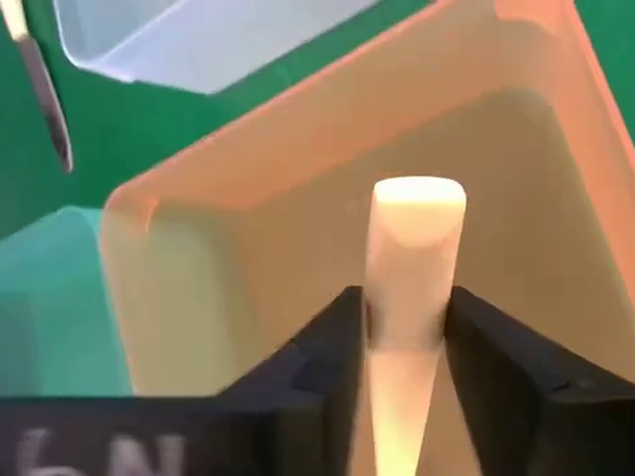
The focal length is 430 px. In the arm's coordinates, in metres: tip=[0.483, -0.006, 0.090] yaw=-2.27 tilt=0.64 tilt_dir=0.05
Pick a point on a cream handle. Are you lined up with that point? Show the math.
Cream handle: at (413, 270)
Spot straight below the gripper: (417, 310)
Error right in the picture ≈ 0.006 m
Error up in the picture ≈ 0.009 m
Picture right, in the arm's axes = (cos(yaw), sin(yaw)) = (cos(-2.27), sin(-2.27)) = (-0.644, -0.765)
Picture up, in the arm's axes = (-sin(yaw), cos(yaw)) = (0.765, -0.644)
Move = error right × picture right + error up × picture up = 0.006 × (-0.644, -0.765) + 0.009 × (0.765, -0.644) = (0.003, -0.010) m
Target = tip + move = (0.483, -0.006) + (0.003, -0.010) = (0.486, -0.016) m
Length of the move = √(0.003² + (-0.010)²) = 0.010 m
Lined up (within 0.02 m)? 0.010 < 0.02, so yes
